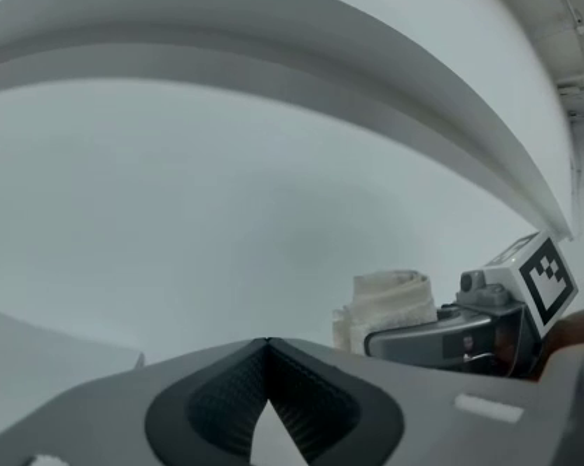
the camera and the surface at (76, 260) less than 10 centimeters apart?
no
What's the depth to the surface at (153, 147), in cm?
about 33.0 centimeters
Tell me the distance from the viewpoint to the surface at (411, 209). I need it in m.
about 0.535 meters
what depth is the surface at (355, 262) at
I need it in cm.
about 48.9 centimeters
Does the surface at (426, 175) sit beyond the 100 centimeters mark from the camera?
no
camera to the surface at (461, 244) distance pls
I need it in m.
about 0.634 meters
